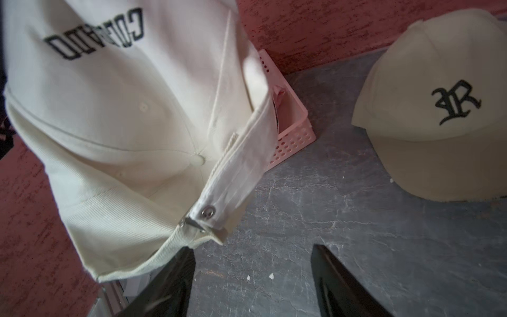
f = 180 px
Horizontally, does moving the gripper right lead away from the white cap near (x=131, y=115)? True or false?
Answer: True.
If the back strap near (x=233, y=178) were moved to the right, would it end up farther from the gripper? True or false?
Answer: False.
Picture-wise, does getting the back strap near (x=233, y=178) to the white cap near (x=131, y=115) require moving it down or up?
Answer: up
